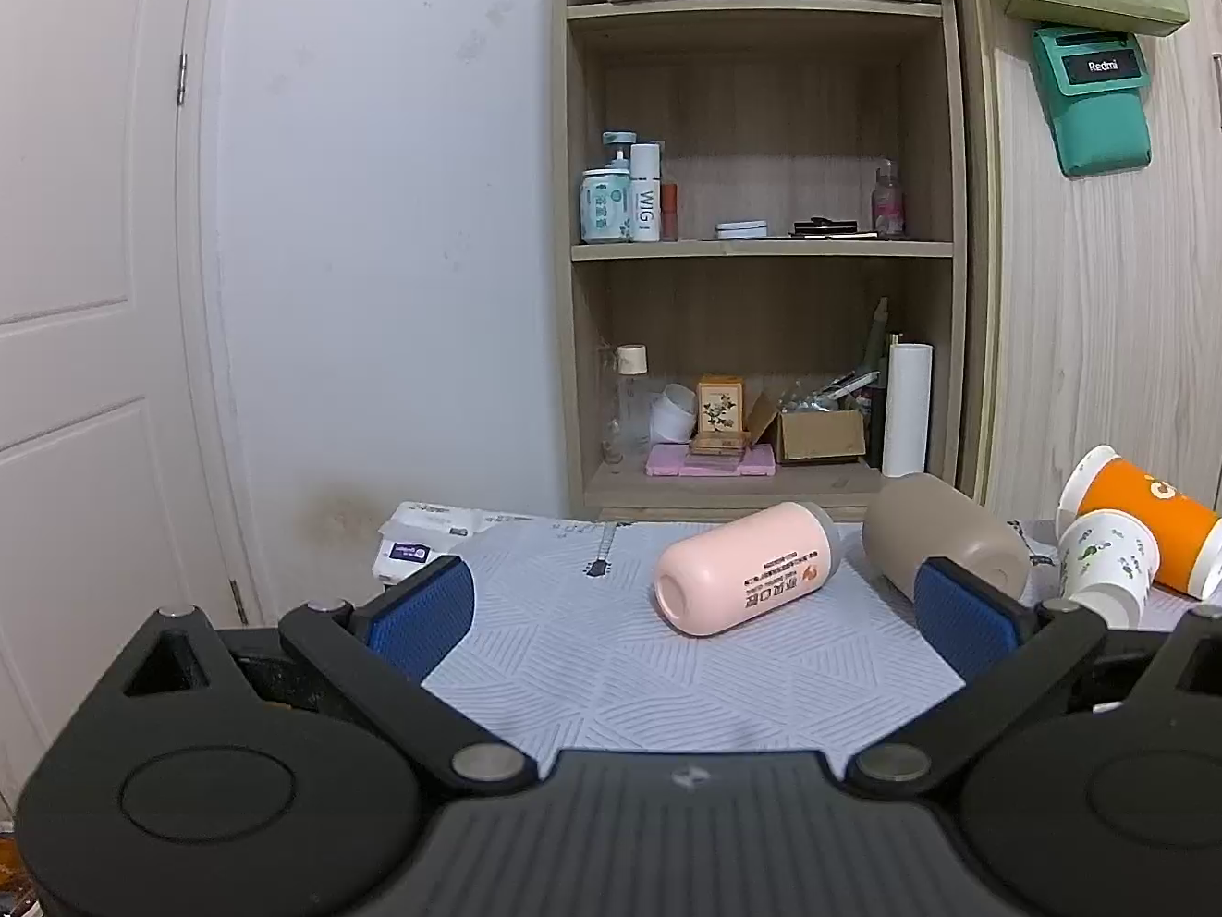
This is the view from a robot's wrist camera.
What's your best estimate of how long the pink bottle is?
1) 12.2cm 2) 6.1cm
1
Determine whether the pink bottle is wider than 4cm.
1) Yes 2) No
1
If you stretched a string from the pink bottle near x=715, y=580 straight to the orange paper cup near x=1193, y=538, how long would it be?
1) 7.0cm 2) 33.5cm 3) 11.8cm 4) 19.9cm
2
